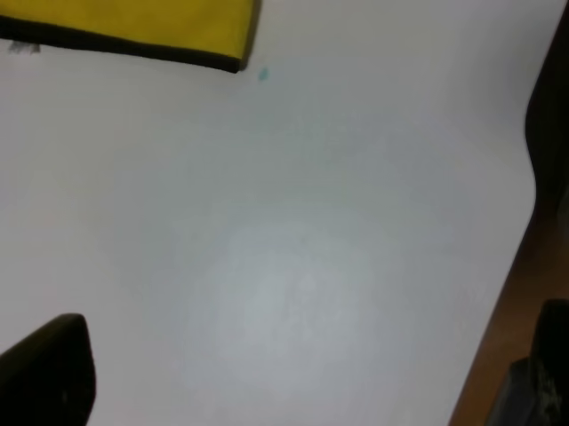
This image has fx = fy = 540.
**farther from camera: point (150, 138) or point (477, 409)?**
point (150, 138)

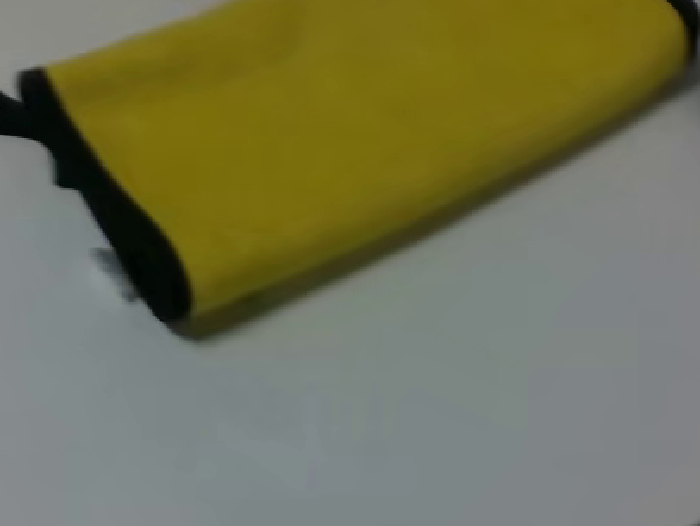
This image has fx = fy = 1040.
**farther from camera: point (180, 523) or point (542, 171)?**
point (542, 171)

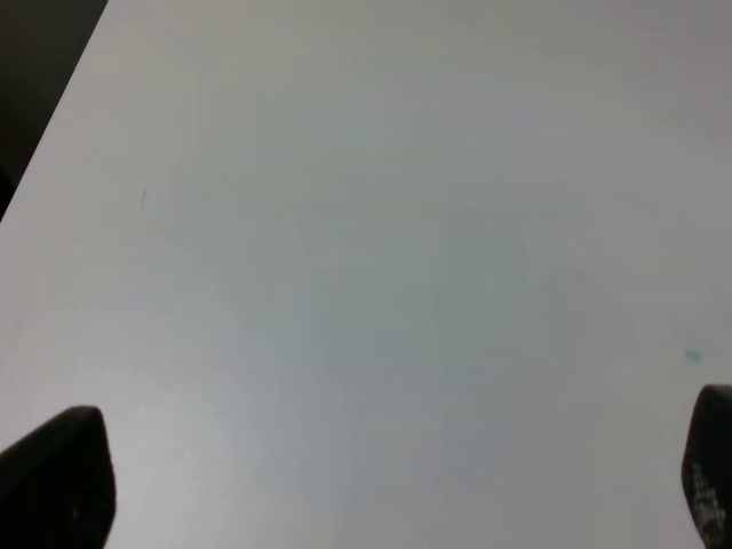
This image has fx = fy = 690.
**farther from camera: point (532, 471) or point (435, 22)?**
point (435, 22)

